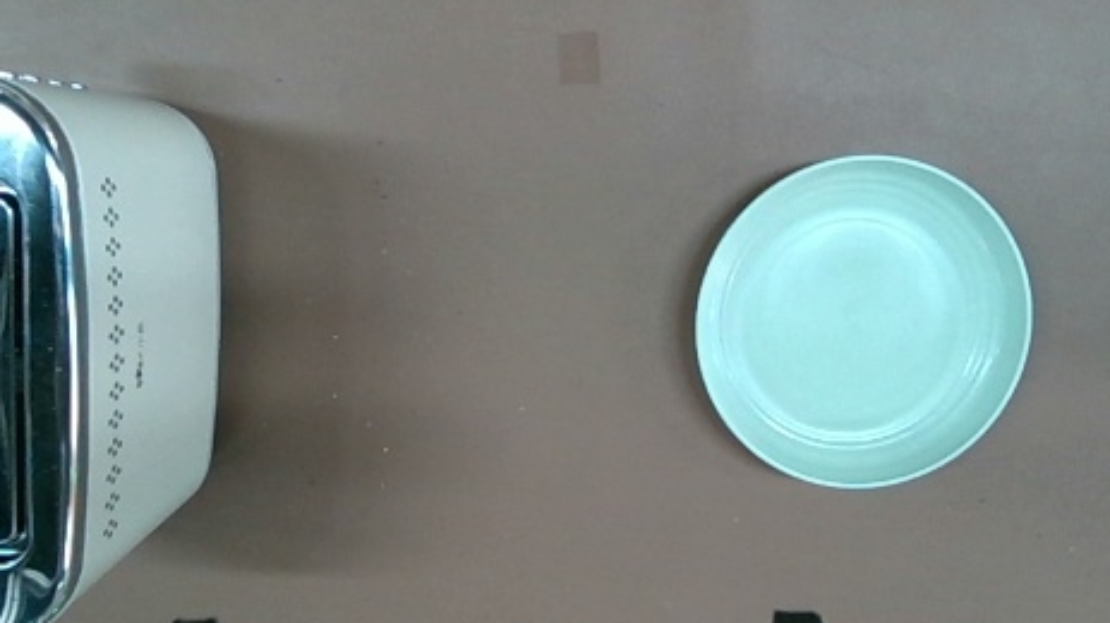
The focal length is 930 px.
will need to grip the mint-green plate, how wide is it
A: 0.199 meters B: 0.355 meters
A: 0.199 meters
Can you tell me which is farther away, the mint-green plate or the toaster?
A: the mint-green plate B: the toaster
A: the mint-green plate
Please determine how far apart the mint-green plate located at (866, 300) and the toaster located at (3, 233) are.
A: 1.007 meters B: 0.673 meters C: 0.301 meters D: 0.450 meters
D: 0.450 meters
